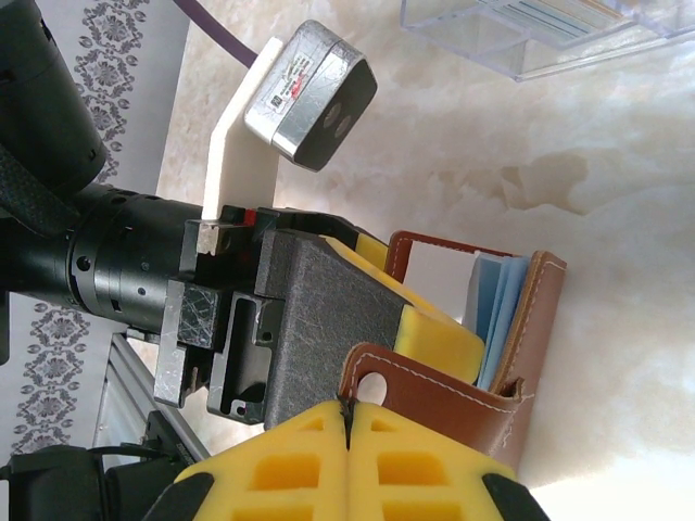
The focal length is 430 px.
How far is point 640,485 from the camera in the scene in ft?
0.510

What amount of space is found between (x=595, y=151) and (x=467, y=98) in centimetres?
7.6

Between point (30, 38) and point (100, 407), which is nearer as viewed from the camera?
point (30, 38)

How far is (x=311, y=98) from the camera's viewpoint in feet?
0.437

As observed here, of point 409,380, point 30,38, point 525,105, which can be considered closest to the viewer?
point 409,380

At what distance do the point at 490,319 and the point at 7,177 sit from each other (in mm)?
169

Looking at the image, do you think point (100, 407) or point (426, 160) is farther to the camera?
point (100, 407)

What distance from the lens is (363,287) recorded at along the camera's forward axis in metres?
0.117

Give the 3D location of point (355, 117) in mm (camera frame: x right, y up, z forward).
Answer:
(3, 53, 152)

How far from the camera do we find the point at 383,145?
0.885 ft

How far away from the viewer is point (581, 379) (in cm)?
17.3

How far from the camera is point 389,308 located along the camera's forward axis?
0.380ft

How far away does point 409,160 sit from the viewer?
252 millimetres

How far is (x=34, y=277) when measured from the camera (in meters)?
0.169

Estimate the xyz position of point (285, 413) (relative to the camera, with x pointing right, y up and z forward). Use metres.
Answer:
(-0.018, -0.043, 0.125)

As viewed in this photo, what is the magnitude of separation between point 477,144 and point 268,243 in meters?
0.142

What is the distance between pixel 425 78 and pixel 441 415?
208mm

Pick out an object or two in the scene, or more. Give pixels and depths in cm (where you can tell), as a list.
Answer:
- clear box (521,43)
- reddish-brown leather wallet (538,326): 16.0 cm
